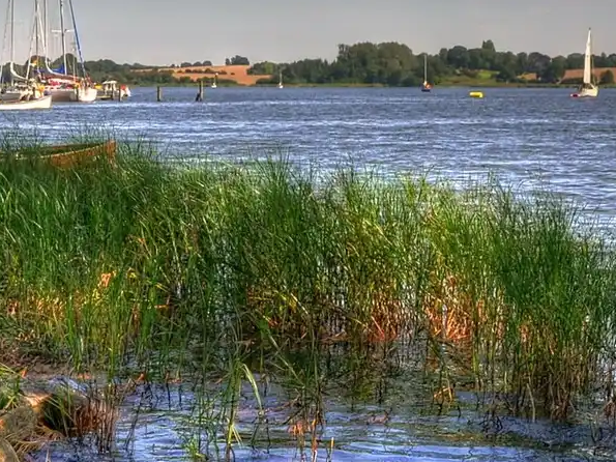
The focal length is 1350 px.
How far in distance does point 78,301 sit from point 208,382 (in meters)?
1.33

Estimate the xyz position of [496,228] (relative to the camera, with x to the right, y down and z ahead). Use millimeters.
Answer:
(1593, -8, 11923)

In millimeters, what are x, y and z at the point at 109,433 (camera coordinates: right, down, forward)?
(-1376, 1401, 9216)

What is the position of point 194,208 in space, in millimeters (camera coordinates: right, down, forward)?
(-1125, -217, 13290)

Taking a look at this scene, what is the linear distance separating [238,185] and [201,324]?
2.18 metres

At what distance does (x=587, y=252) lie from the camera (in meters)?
11.0

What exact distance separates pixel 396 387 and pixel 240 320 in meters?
1.70

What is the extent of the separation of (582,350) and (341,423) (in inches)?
73.6

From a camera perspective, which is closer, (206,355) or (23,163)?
(206,355)

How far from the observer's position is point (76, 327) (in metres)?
11.3

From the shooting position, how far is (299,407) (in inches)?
400

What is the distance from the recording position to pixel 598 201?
29.2 meters

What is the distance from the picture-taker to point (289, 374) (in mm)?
11090

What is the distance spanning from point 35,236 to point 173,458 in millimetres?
3908

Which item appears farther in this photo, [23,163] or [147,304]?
[23,163]

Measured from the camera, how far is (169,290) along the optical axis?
1257 centimetres

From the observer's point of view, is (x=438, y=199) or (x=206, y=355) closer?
(x=206, y=355)

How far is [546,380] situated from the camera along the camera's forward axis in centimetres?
1008

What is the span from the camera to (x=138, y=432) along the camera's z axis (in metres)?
9.53

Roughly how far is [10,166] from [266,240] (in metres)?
4.68

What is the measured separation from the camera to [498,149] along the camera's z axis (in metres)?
55.3
